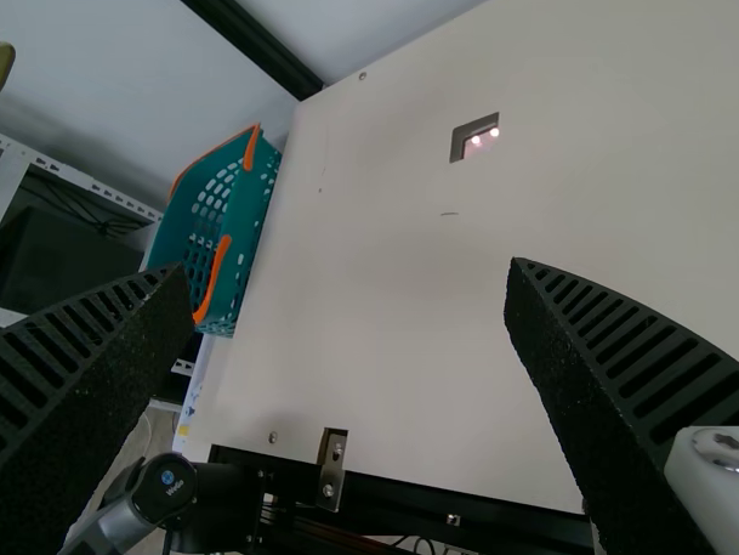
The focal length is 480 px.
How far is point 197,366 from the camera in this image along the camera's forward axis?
4.009ft

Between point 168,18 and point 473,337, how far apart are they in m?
0.76

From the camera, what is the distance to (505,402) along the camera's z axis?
413 mm

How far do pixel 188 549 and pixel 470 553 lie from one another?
12.21 inches

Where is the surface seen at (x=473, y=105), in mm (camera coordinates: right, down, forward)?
(127, -210, 577)

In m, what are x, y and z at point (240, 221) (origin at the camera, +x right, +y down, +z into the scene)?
(-0.207, -0.090, 0.772)

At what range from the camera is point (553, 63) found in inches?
20.39

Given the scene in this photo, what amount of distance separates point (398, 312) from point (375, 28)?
1.624 ft

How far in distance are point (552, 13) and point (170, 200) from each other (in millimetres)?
776

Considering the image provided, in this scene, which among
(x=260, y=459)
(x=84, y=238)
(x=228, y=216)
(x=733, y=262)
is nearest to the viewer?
(x=733, y=262)

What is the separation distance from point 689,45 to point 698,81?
4.3 cm

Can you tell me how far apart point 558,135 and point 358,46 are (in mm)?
458

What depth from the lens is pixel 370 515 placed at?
0.47 m

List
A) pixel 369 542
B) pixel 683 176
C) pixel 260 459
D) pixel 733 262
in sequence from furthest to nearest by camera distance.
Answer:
pixel 260 459 > pixel 369 542 > pixel 683 176 > pixel 733 262

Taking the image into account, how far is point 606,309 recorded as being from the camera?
0.292 feet

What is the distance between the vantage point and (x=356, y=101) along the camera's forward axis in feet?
2.48

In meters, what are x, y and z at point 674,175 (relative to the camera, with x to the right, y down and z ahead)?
(0.253, -0.085, 0.389)

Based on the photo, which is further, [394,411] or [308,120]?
[308,120]

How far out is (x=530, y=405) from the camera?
397mm

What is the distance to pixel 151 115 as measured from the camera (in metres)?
1.09

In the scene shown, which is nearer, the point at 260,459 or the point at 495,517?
the point at 495,517

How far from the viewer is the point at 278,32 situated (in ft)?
2.62
